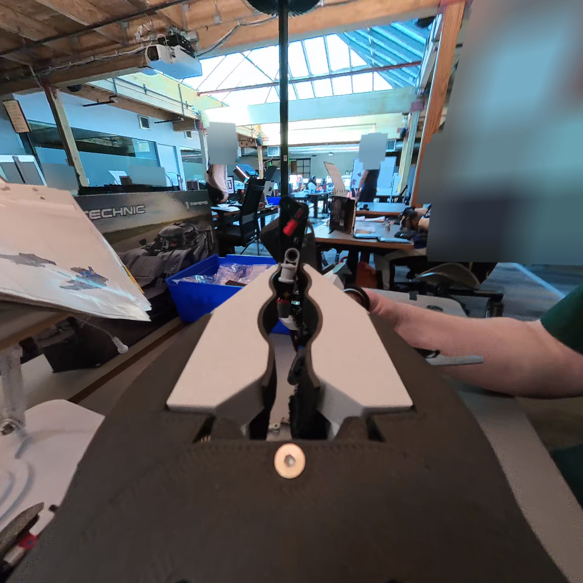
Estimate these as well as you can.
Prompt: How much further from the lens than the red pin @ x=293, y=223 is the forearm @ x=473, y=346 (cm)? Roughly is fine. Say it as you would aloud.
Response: twenty centimetres

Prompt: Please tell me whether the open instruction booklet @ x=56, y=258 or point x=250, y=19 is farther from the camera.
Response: point x=250, y=19

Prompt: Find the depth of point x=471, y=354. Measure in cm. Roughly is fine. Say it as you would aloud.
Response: thirty-two centimetres

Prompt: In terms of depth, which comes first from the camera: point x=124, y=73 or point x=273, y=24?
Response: point x=273, y=24

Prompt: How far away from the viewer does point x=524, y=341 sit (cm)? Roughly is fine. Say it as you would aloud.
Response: thirty-two centimetres

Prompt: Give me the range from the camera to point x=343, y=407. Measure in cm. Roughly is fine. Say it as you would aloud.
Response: seven centimetres

